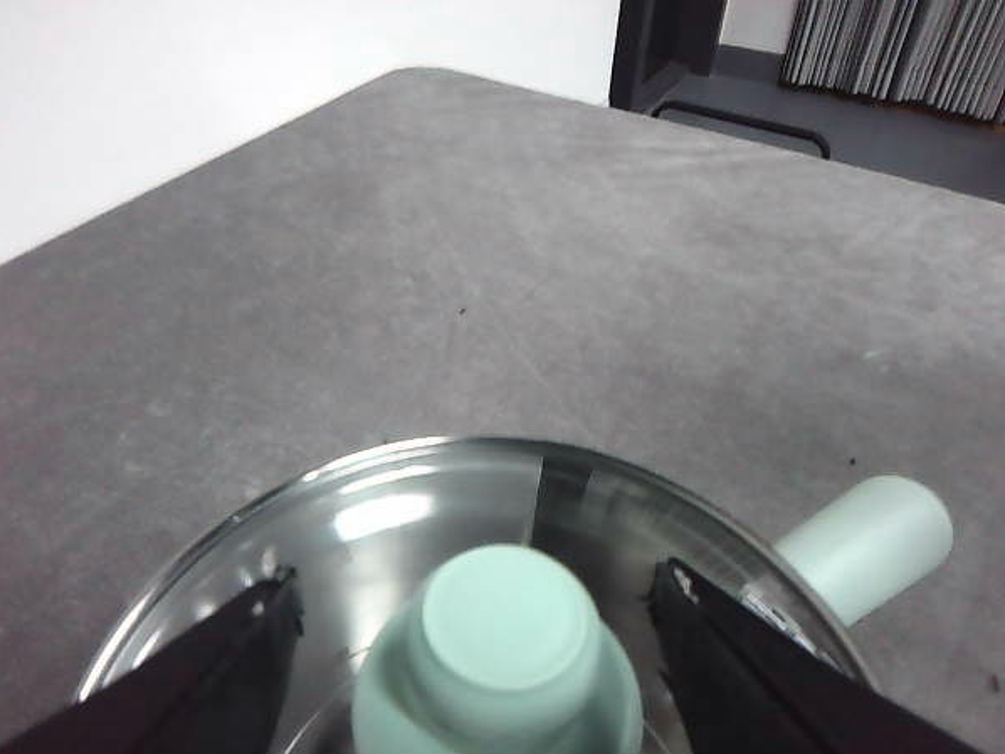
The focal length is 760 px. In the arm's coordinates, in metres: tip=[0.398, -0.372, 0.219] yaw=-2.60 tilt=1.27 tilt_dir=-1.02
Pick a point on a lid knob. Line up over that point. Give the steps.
Lid knob: at (499, 680)
Where the gripper would land: (485, 587)
Offset right in the picture ≈ 0.003 m
Offset up in the picture ≈ -0.017 m
Picture right, in the arm's axes = (cos(yaw), sin(yaw)) = (cos(-2.60), sin(-2.60)) = (-0.857, -0.516)
Picture up, in the arm's axes = (-sin(yaw), cos(yaw)) = (0.516, -0.857)
Move = offset right × picture right + offset up × picture up = 0.003 × (-0.857, -0.516) + (-0.017) × (0.516, -0.857) = (-0.011, 0.013) m
Target = tip + move = (0.398, -0.372) + (-0.011, 0.013) = (0.387, -0.359) m
Distance to move = √((-0.011)² + 0.013²) = 0.017 m
Lined up before the move (within 0.02 m)? 0.017 < 0.02, so yes
